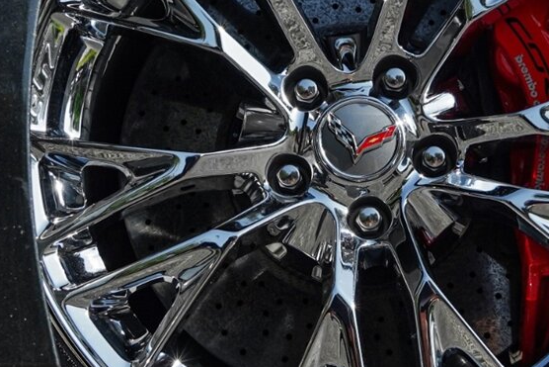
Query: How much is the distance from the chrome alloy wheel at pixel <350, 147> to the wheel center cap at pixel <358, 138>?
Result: about 10 mm
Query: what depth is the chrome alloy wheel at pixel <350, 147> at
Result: about 1084 mm
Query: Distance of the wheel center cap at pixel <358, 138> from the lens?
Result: about 1084 mm
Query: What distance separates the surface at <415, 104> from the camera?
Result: about 1104 mm
